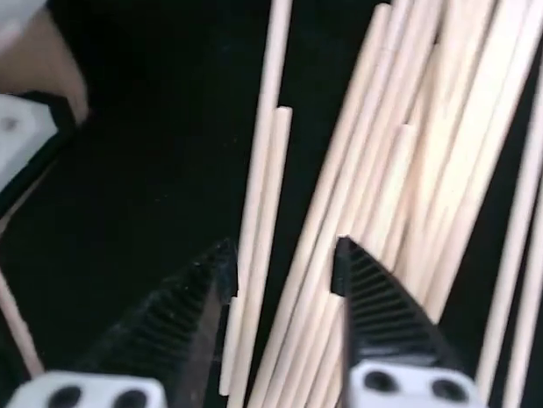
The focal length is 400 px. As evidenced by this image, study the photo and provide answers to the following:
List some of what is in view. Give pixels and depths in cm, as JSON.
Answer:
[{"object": "chopsticks", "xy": [387, 171], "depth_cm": 14.6}]

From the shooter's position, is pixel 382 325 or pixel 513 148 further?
pixel 513 148

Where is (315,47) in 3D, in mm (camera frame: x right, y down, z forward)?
(15, -54, 138)

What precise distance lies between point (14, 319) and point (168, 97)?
102mm

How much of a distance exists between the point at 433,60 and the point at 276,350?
0.399 feet

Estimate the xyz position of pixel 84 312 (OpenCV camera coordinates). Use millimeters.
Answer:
(-71, 41, 152)

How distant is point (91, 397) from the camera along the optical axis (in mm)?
71

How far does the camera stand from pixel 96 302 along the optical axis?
0.151m

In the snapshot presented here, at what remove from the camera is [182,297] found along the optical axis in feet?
0.338

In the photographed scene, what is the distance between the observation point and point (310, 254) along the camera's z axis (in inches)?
5.99

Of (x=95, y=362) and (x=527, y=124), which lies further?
(x=527, y=124)

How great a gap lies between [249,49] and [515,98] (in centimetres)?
9.6

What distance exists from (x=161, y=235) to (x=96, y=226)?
0.077ft

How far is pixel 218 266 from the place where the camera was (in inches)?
4.63

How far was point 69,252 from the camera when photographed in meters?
0.147

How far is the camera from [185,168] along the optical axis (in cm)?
14.4

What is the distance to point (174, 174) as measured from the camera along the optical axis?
5.66 inches
